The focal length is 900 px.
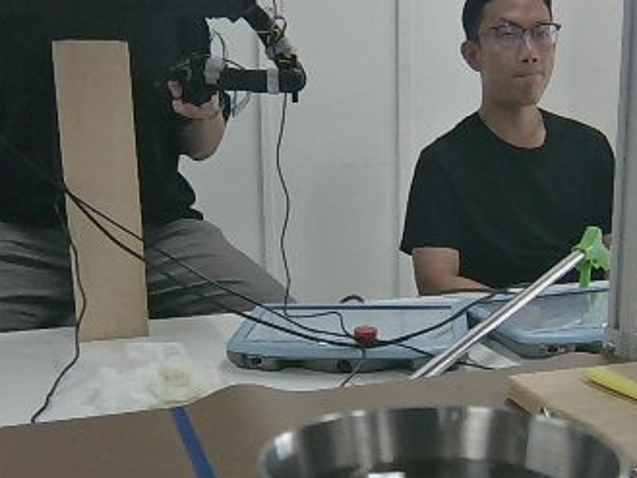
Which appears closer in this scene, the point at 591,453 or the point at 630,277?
the point at 591,453

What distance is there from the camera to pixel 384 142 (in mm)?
2726

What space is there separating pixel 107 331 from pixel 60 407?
27.1 centimetres

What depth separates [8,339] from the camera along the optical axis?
48.82 inches

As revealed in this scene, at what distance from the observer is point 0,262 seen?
1451 millimetres

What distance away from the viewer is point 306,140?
2648 mm

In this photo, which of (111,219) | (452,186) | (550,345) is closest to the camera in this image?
(550,345)

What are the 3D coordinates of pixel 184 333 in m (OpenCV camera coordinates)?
(-0.186, 0.133, 1.260)

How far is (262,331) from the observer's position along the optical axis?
1.149m

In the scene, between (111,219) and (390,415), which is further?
(111,219)

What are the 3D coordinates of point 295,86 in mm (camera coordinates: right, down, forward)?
(-32, -217, 1300)

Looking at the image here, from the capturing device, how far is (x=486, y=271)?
6.023 ft

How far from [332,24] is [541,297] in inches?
59.69

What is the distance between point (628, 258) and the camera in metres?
0.725

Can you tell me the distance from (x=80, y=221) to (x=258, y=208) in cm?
142.8

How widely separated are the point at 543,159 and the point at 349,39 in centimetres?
95.1

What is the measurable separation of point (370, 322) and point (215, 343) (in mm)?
212

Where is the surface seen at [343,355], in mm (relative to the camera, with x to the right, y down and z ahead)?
(30, 136, 1050)

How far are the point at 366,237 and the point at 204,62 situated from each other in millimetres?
1438

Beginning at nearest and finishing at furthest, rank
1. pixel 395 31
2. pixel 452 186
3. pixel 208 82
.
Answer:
pixel 208 82, pixel 452 186, pixel 395 31

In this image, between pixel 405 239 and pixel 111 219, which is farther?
pixel 405 239

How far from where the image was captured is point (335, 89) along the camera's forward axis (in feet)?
8.715

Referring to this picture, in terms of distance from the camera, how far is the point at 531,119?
1.869 m
